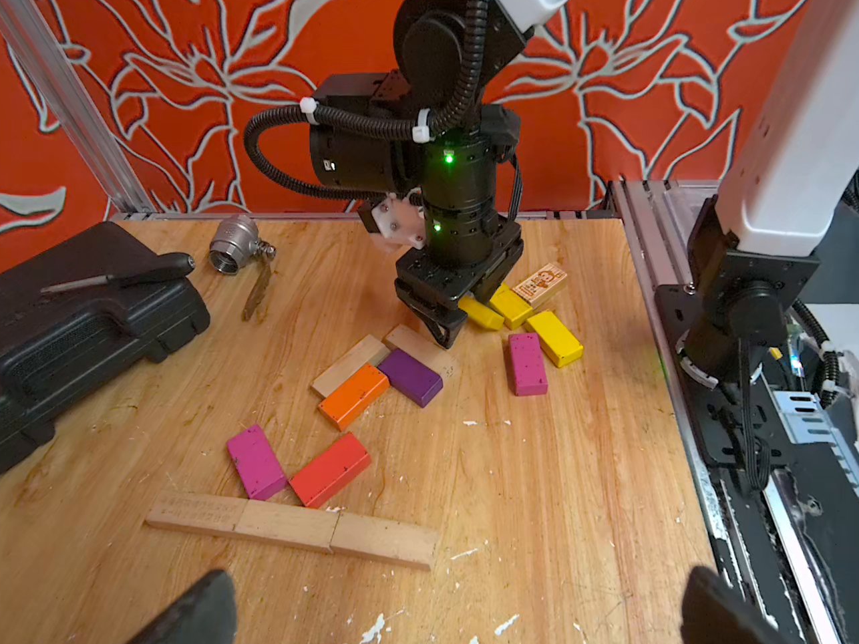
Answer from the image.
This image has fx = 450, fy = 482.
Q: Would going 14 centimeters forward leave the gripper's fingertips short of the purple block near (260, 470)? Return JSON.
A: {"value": true}
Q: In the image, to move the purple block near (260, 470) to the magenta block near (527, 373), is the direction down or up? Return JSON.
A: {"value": "up"}
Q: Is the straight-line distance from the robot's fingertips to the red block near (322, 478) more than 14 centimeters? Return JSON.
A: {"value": true}
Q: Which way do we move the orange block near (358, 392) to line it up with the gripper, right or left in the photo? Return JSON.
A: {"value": "right"}
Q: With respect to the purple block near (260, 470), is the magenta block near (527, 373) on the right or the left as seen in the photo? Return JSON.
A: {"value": "right"}
